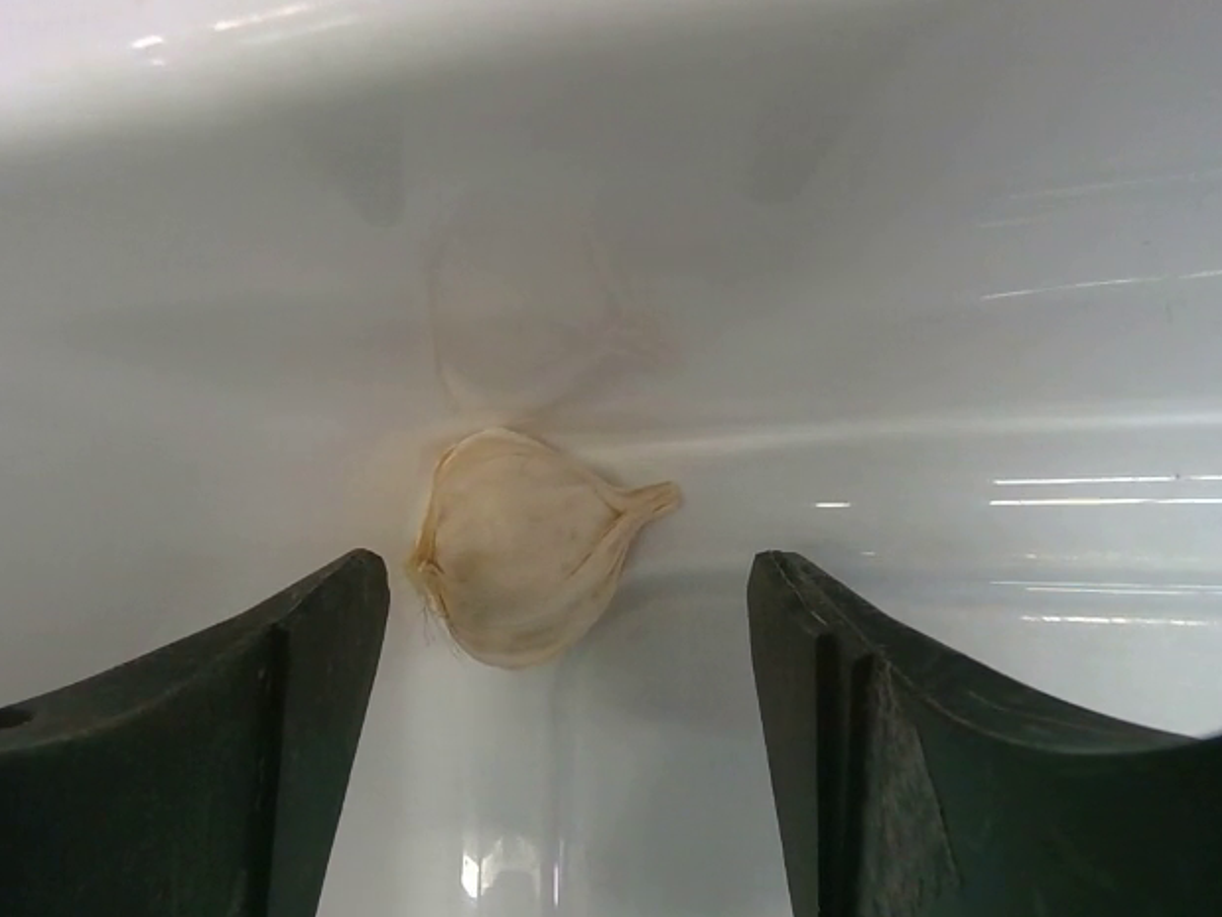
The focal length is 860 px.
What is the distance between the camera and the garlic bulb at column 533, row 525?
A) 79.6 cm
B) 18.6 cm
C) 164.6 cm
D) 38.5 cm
B
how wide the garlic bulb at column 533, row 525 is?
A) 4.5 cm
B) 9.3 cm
A
